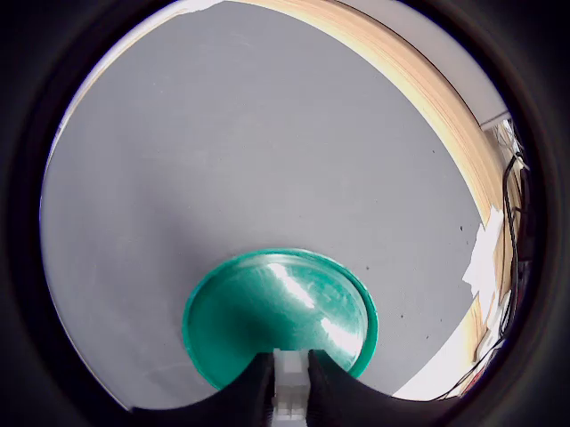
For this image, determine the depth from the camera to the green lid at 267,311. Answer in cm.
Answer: approx. 9.5 centimeters
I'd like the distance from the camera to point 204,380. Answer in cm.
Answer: approx. 9.0 centimeters
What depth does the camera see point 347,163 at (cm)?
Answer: approx. 10.7 centimeters
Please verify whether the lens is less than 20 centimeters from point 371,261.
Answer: yes
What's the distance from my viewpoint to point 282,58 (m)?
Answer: approx. 0.110 meters
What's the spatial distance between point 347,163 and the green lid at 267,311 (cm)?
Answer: approx. 7.2 centimeters
